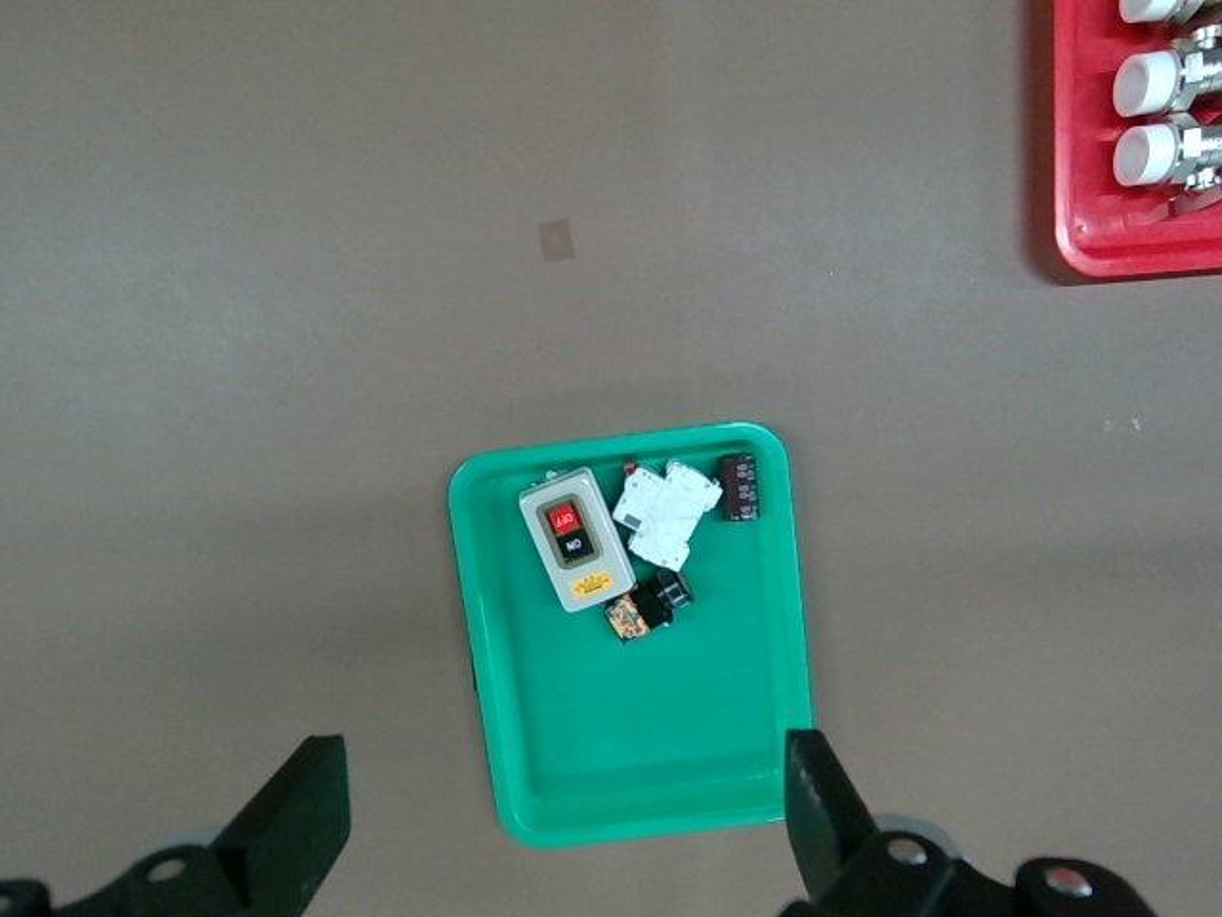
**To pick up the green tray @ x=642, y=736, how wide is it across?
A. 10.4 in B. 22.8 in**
A

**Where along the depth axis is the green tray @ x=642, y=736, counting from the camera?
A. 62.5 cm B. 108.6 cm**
A

